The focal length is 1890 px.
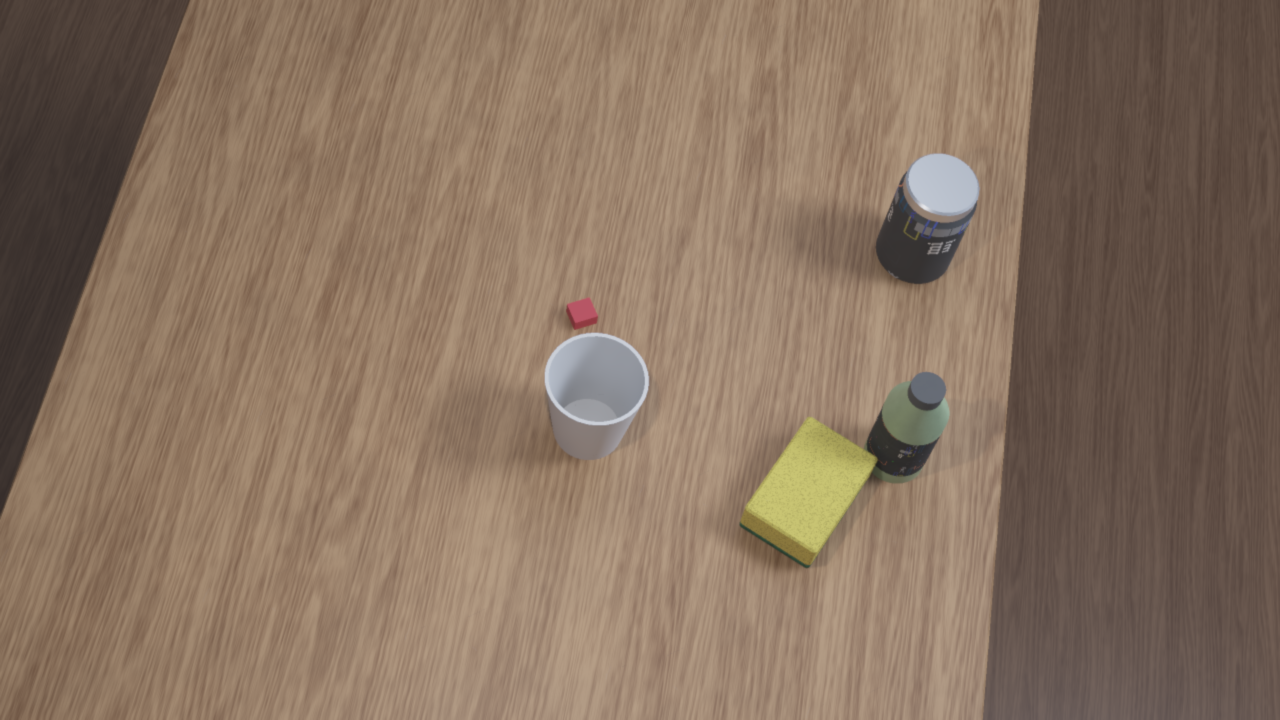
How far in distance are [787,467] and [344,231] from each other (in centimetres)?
46.4

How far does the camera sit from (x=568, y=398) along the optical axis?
1.664m

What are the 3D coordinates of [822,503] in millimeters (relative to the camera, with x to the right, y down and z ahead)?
(156, 122, 1613)

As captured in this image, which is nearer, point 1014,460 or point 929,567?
point 929,567

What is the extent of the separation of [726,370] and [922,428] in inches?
8.10

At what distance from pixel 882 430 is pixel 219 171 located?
25.84 inches

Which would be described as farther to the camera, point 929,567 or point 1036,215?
point 1036,215

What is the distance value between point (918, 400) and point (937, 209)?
0.199 m

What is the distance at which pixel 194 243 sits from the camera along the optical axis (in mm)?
1714

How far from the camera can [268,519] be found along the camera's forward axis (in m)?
1.594

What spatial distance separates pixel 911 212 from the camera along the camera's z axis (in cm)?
168.7

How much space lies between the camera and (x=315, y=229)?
1.735 m

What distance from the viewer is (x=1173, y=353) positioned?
2.868 meters

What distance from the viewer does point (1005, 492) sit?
2.725m

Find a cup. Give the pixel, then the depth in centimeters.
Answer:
[594,393], 166.9 centimeters

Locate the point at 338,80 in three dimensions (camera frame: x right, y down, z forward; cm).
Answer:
(-29.0, -26.9, 181.7)

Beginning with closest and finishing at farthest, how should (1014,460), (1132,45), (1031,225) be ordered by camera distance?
(1014,460) < (1031,225) < (1132,45)

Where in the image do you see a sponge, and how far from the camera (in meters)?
(807, 492), 1.617 meters

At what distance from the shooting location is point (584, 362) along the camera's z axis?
1.631m
